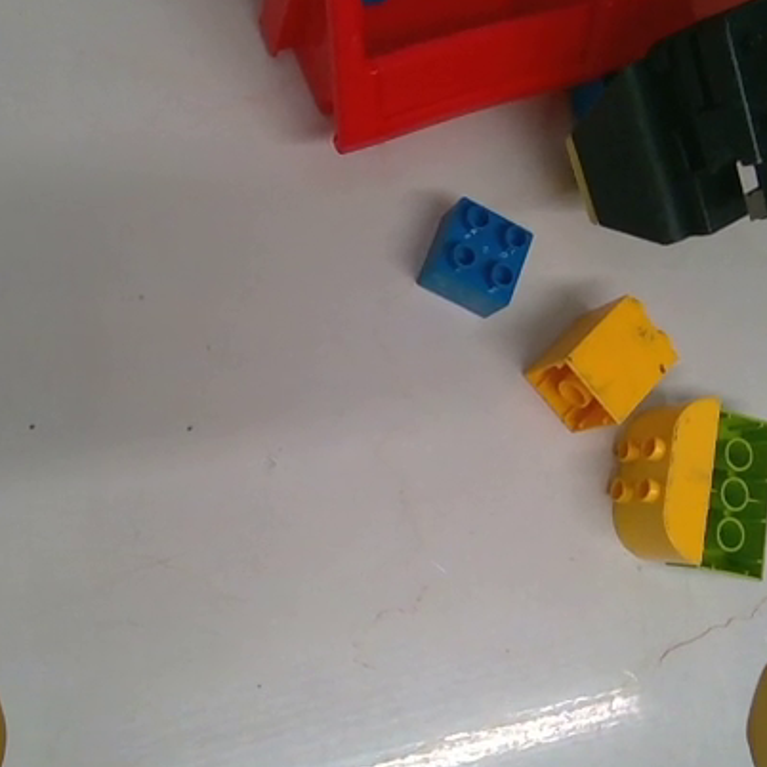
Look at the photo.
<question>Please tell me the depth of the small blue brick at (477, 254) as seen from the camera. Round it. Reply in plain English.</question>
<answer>The depth of the small blue brick at (477, 254) is 27 centimetres.</answer>
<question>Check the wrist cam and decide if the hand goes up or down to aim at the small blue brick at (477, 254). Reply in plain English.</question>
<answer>In this camera frame, the fingers aim at the small blue brick at (477, 254) once they move up.</answer>
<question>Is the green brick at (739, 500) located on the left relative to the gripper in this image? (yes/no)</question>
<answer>No</answer>
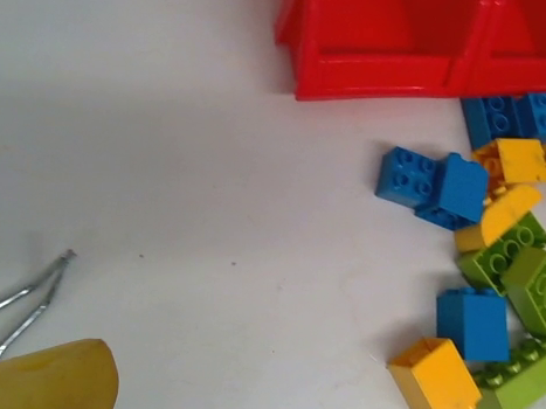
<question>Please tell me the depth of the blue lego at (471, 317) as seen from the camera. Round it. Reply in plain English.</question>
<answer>The depth of the blue lego at (471, 317) is 28 centimetres.</answer>
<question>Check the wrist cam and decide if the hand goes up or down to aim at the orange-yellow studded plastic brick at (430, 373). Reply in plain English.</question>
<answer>In this camera frame, the fingers aim at the orange-yellow studded plastic brick at (430, 373) once they move down.</answer>
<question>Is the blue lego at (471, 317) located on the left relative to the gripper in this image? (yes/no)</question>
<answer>No</answer>
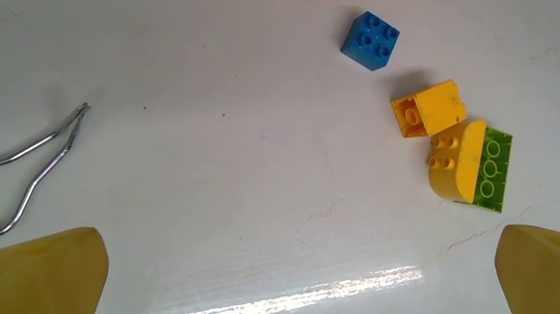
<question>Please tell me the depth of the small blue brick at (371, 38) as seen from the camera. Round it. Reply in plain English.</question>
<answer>The depth of the small blue brick at (371, 38) is 28 centimetres.</answer>
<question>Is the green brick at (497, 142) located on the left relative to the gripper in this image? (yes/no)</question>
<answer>No</answer>
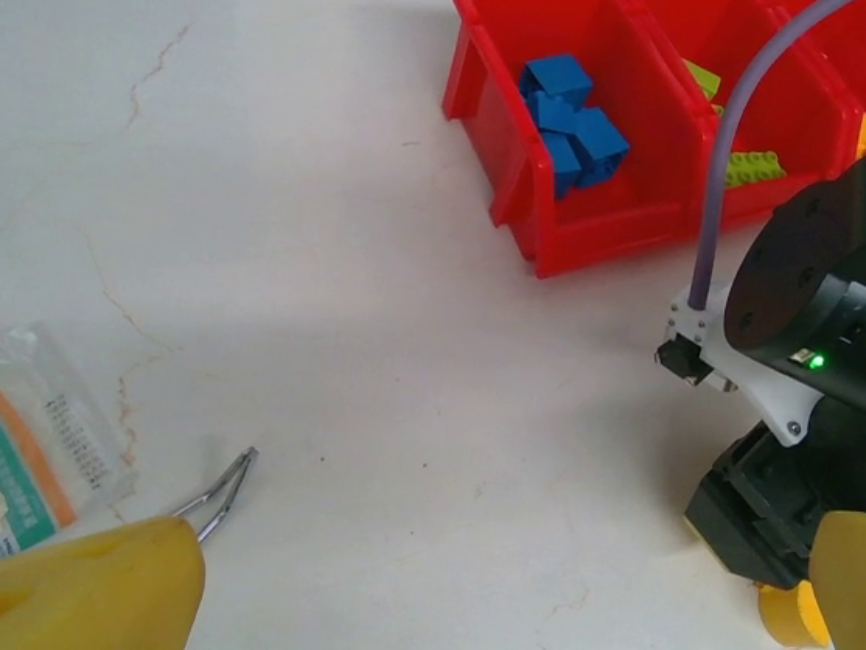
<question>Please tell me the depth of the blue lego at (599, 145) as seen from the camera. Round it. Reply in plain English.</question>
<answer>The depth of the blue lego at (599, 145) is 39 centimetres.</answer>
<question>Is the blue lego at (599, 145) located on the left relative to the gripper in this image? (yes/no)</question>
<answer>No</answer>
